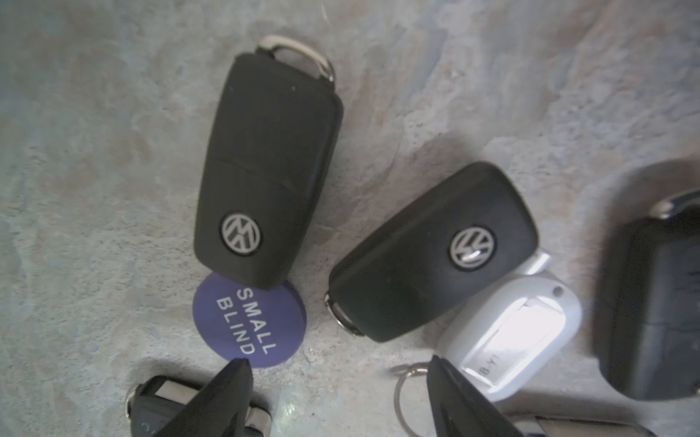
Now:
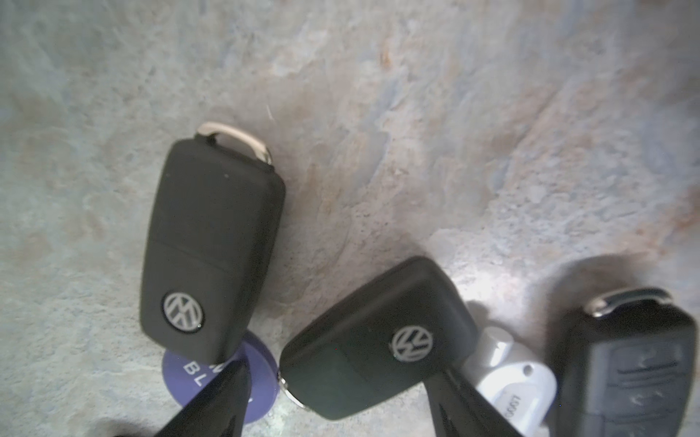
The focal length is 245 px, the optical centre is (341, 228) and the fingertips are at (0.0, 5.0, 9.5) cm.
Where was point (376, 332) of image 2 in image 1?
[435, 236]
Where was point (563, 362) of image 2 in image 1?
[624, 274]
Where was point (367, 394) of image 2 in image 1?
[423, 307]
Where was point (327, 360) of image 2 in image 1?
[382, 271]
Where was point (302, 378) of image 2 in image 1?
[353, 295]
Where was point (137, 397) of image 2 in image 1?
[180, 335]
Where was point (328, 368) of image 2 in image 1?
[382, 280]
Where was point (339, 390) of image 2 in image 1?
[393, 305]
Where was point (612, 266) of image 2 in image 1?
[677, 173]
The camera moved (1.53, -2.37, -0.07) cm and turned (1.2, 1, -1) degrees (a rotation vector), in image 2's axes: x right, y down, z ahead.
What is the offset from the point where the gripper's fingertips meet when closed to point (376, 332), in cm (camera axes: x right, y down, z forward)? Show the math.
In image 1: (435, 236)
Lens distortion: small
With the camera's turn undone = (435, 236) rotated by (-1.2, -1, 1) degrees = (430, 243)
Parallax in y = 243 − 332 = -89 px
Pixels from centre = 243 − 228 = 15 px
Depth = (focal length × move down − pixels from centre × move ahead) / parallax = (245 × (-2.37) − 15 × (-0.07)) / (-89) = (-580.65 − (-1.05)) / (-89) = -579.6 / (-89) = 6.5 cm
Right of the camera ≈ 0.9 cm
Down from the camera ≈ 2.6 cm
From the fingertips = (right, down, depth) − fingertips = (0.9, 2.6, 6.5) − (0.0, 5.0, 9.5) = (0.9, -2.4, -3.0) cm
If I closed now, would that point be between the fingertips? no
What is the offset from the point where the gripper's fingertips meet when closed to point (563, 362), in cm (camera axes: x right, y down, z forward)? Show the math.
In image 1: (624, 274)
Lens distortion: small
With the camera's turn undone = (624, 274) rotated by (-1.2, -1, 1) degrees = (615, 283)
Parallax in y = 283 − 362 = -79 px
Pixels from centre = 283 − 228 = 55 px
Depth = (focal length × move down − pixels from centre × move ahead) / parallax = (245 × (-2.37) − 55 × (-0.07)) / (-79) = (-580.65 − (-3.85)) / (-79) = -576.8 / (-79) = 7.3 cm
Right of the camera ≈ 6.7 cm
Down from the camera ≈ 3.8 cm
From the fingertips = (right, down, depth) − fingertips = (6.7, 3.8, 7.3) − (0.0, 5.0, 9.5) = (6.7, -1.2, -2.2) cm
If I closed now, would that point be between the fingertips? no
